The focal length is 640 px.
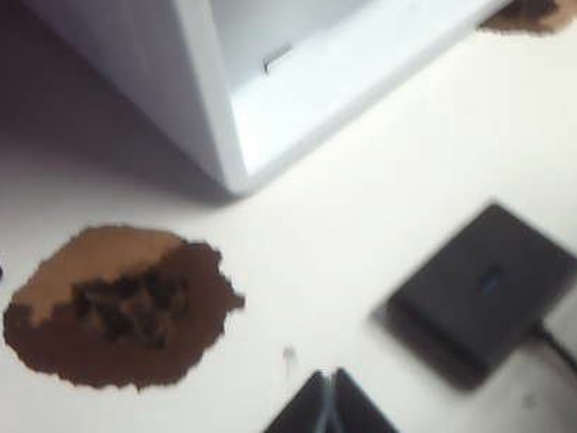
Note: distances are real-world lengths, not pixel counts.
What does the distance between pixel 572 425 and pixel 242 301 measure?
13.9 centimetres

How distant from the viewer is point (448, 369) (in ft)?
0.82

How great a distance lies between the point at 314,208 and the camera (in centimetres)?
30.1

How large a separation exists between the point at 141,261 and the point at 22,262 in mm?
55

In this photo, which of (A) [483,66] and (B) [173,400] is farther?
(A) [483,66]

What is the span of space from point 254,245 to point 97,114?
11.8cm

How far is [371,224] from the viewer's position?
293mm

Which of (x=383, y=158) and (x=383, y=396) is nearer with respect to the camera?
(x=383, y=396)

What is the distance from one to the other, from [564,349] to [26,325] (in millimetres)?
222

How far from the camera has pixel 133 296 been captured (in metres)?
0.28

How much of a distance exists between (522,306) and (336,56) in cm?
16.6

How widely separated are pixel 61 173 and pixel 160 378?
12.2cm

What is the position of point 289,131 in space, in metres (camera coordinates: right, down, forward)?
(0.001, -0.040, 0.307)

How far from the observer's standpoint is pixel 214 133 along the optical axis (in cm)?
27.0

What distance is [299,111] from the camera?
0.32 meters

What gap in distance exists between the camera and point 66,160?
330 millimetres

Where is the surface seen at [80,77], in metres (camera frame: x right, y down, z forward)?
(-0.112, -0.075, 0.359)

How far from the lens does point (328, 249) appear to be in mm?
287

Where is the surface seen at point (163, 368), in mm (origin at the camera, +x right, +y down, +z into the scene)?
(-51, 62, 266)

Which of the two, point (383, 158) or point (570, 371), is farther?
point (383, 158)

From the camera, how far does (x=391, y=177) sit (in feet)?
1.01
